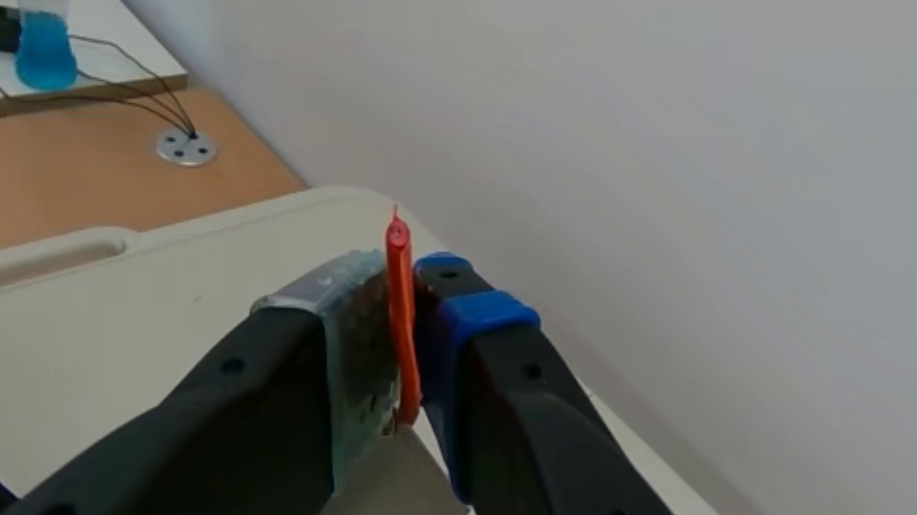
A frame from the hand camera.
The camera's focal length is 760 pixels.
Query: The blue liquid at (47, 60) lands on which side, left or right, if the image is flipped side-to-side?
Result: right
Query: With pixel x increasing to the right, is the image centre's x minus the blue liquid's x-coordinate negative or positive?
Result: positive
